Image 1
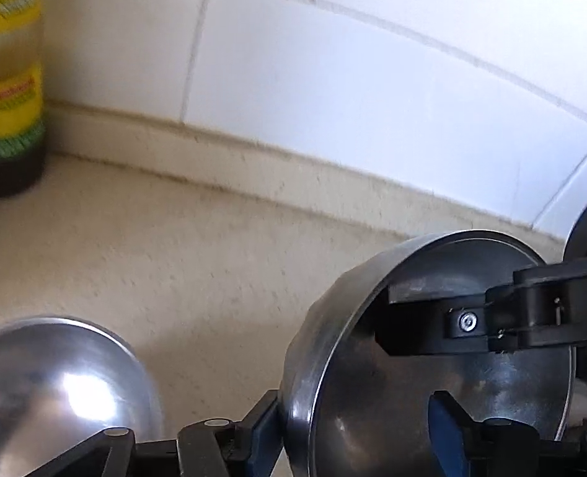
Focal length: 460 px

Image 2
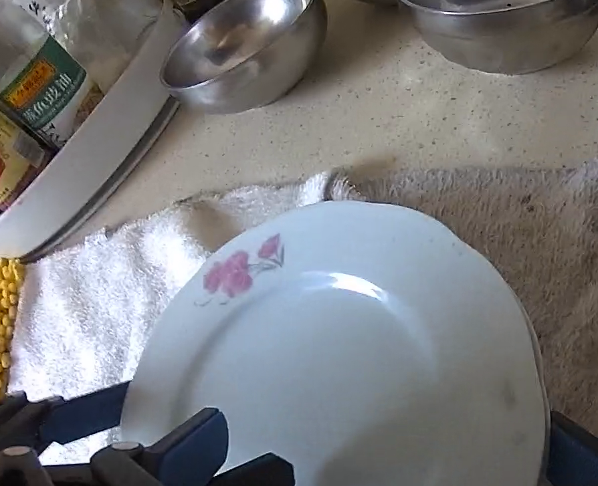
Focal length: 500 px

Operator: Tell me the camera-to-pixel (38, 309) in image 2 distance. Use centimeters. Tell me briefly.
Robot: 32.9 cm, roughly.
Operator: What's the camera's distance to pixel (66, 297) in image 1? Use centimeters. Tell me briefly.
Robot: 27.1 cm.
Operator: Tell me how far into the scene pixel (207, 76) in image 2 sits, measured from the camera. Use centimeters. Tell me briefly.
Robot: About 31.9 cm.
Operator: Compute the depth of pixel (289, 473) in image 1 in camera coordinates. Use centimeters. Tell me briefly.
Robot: Estimated at 23.2 cm.
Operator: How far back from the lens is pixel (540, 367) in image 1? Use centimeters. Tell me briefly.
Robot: Close to 14.4 cm.
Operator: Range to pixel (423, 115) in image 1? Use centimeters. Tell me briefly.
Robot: Looks like 32.8 cm.
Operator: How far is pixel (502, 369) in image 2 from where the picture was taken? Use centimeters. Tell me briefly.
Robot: I'd estimate 11.5 cm.
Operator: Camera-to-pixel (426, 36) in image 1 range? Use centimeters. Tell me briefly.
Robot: Depth: 28.6 cm.
